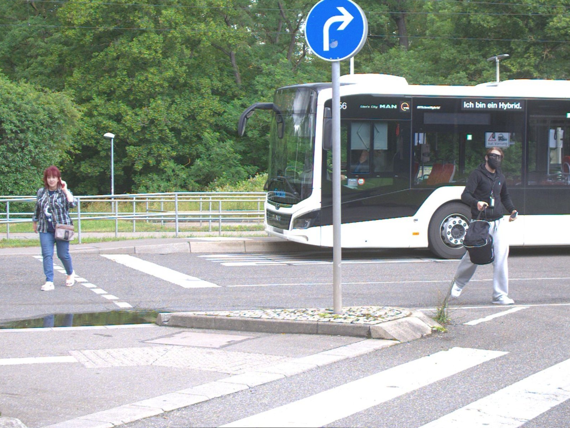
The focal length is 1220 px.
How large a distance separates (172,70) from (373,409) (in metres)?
54.7

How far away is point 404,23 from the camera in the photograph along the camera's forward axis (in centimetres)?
7331

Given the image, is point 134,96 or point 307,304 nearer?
point 307,304

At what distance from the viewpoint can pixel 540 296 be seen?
14797mm

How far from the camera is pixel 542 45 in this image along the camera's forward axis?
47.4m

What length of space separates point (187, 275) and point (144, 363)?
781cm

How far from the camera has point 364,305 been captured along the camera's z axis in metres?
13.8

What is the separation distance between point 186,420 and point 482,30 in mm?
43362

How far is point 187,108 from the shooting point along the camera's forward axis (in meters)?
62.6

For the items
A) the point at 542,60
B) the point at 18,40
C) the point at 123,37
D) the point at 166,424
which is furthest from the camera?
the point at 18,40

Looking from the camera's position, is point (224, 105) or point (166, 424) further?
point (224, 105)

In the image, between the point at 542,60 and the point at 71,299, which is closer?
the point at 71,299

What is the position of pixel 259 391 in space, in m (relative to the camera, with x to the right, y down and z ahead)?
(-0.18, 1.22, 8.46)

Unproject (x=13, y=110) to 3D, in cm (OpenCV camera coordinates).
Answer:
(-923, -349, 4136)

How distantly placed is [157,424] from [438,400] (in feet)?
6.57

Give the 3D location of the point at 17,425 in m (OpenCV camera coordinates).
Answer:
(-1.50, 1.17, 6.80)

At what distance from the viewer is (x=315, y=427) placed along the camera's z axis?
7352 millimetres

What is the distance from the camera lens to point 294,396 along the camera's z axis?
8.34m

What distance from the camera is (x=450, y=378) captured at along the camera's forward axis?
9.10m

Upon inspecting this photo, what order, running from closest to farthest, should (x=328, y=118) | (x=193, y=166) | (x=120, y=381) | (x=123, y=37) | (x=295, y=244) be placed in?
(x=120, y=381), (x=328, y=118), (x=295, y=244), (x=193, y=166), (x=123, y=37)

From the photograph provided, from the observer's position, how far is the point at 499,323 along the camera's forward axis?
39.8 feet

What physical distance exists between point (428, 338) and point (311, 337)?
1.05 meters

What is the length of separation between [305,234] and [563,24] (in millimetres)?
28338
